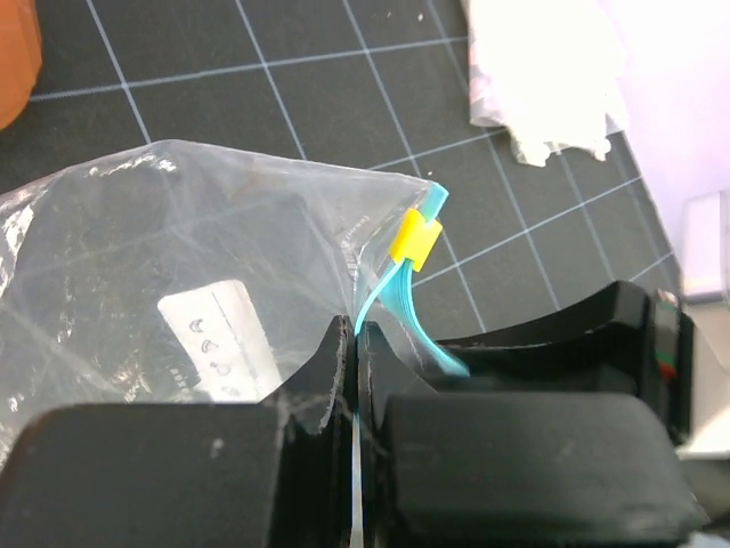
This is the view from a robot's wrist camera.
Of point 560,260 and point 342,360, the more distant from the viewpoint is point 560,260.
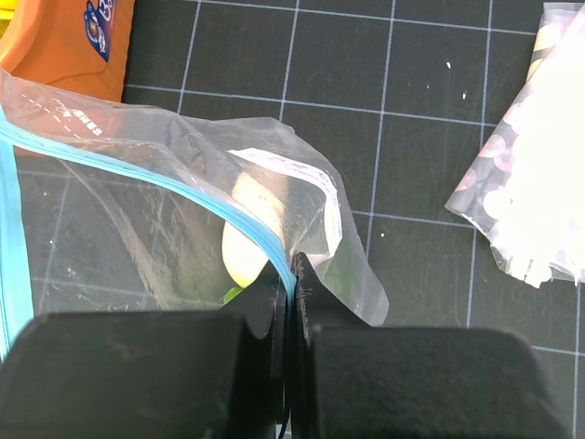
Of point 497,109 and point 58,36, the more distant from the viewpoint is point 497,109.
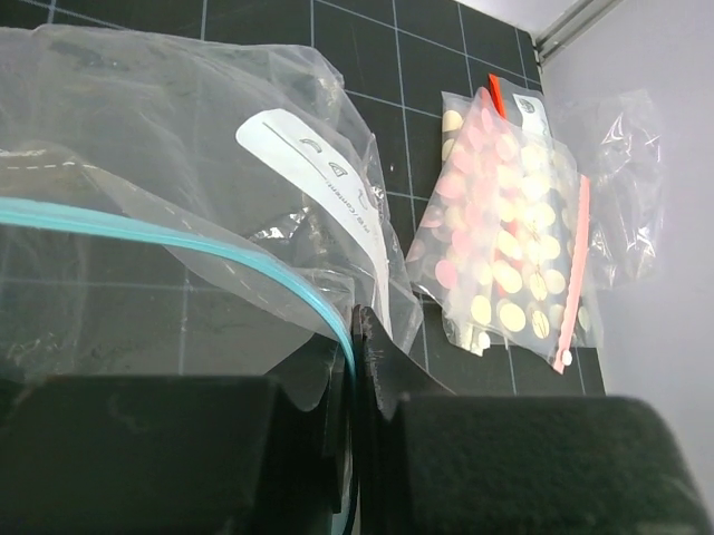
Of point 290,375 and point 579,215, the more distant from the viewpoint is point 579,215.
